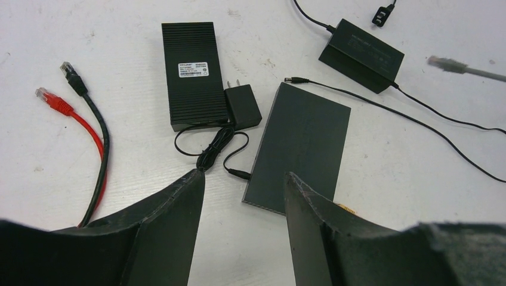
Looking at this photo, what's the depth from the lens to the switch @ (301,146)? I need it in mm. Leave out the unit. 312
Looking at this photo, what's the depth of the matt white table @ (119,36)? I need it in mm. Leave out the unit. 344
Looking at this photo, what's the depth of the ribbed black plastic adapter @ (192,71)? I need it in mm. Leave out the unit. 318
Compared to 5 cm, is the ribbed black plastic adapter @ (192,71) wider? yes
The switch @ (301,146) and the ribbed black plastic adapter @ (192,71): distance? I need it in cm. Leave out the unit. 16.2
